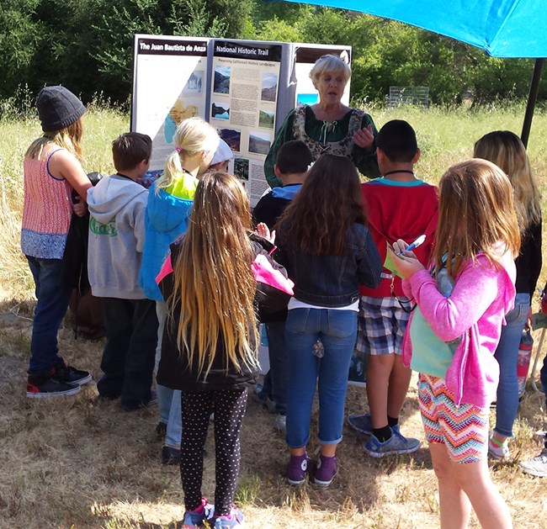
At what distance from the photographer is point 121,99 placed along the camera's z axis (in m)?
25.8

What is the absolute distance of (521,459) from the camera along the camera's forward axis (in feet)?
12.5

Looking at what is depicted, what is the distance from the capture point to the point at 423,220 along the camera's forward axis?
341cm

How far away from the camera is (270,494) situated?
11.3ft

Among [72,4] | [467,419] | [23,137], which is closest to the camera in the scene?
[467,419]

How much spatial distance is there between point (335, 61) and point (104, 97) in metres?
23.2

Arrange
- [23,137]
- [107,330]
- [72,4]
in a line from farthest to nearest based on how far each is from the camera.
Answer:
1. [72,4]
2. [23,137]
3. [107,330]

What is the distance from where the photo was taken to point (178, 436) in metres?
3.66

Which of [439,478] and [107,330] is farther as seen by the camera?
[107,330]

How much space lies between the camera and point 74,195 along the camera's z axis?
13.7 ft

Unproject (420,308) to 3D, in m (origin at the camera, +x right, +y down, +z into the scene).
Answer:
(0.56, 0.17, 2.54)

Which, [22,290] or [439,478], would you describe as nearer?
[439,478]

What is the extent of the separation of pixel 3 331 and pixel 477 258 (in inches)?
166

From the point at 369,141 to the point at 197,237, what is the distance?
6.26 ft

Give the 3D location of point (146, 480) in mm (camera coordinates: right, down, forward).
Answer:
(-669, 1142, 3525)

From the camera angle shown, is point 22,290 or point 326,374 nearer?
point 326,374

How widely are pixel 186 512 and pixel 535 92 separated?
3311 mm

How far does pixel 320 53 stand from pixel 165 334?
279cm

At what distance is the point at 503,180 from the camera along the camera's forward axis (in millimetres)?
2506

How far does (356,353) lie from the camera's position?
457 centimetres

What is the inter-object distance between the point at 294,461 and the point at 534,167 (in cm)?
922

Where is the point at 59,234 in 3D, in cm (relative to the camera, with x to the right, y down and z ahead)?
(-133, -19, 414)

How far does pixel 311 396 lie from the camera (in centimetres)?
340
